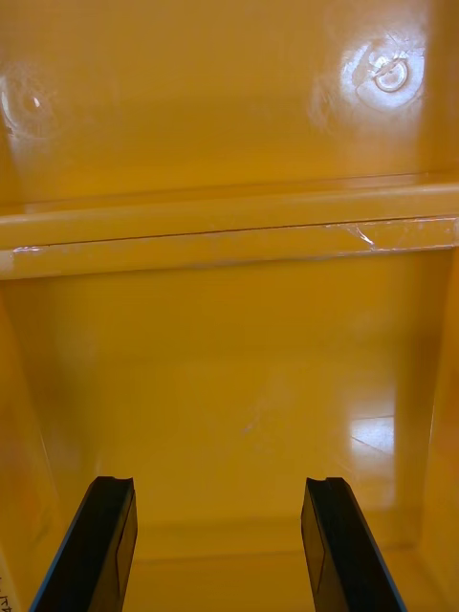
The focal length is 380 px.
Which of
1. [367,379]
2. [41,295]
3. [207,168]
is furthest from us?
[367,379]

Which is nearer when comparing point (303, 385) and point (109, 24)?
point (109, 24)

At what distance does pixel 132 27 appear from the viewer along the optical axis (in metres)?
0.21

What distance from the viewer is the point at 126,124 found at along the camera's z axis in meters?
0.22

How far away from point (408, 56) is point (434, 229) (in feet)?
0.37

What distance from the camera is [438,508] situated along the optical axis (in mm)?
294

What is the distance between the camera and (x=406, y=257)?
24.9 cm

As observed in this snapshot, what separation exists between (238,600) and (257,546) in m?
0.04

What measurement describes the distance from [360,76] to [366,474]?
28.5 centimetres

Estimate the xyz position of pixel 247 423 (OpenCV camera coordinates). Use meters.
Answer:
(0.020, 0.089, 0.286)

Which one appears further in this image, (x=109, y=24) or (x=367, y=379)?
(x=367, y=379)

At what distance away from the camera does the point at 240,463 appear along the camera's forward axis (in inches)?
11.66

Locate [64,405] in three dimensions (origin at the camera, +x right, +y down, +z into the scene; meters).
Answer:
(-0.117, 0.075, 0.279)

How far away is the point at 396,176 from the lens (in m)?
0.23

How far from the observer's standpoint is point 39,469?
11.20 inches

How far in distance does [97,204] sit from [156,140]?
0.189ft

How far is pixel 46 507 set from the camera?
29.0 cm

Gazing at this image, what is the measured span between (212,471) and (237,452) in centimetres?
2.7

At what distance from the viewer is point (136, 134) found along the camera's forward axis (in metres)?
0.22

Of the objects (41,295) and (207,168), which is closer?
(207,168)

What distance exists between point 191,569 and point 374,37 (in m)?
0.41

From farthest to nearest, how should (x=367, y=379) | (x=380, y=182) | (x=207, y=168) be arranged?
(x=367, y=379)
(x=207, y=168)
(x=380, y=182)

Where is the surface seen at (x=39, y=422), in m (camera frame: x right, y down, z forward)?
(-0.137, 0.088, 0.283)
